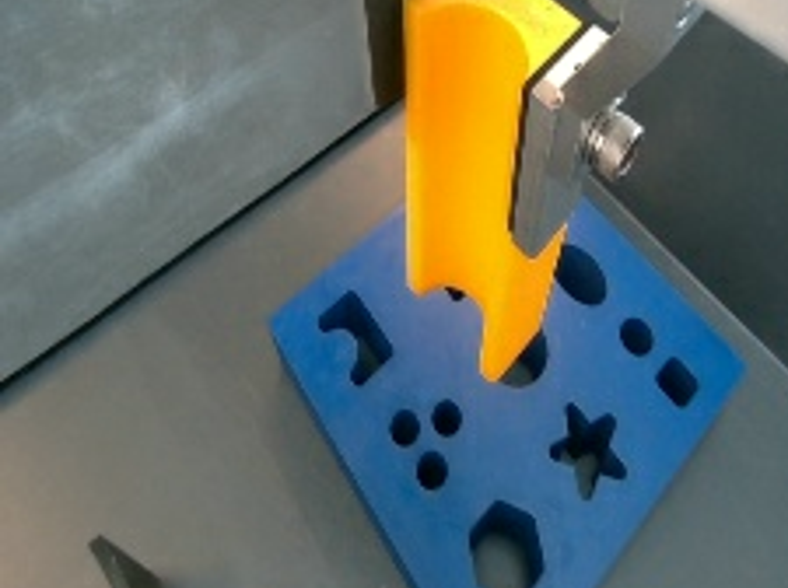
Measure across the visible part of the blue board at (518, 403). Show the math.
Physical size ≈ 22.9 cm
Opposite edges: (376, 519), (664, 285)
Apparent size = √((664 − 376)² + (519 − 285)²) = 371 px
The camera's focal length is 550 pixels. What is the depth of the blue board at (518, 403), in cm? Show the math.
Depth = focal length × physical size / apparent size = 550 × 22.9 / 371 = 33.9 cm
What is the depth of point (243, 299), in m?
0.438
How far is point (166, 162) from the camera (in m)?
0.444
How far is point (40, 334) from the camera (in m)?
0.405
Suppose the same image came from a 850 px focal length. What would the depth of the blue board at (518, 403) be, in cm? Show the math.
Depth = focal length × physical size / apparent size = 850 × 22.9 / 371 = 52.5 cm
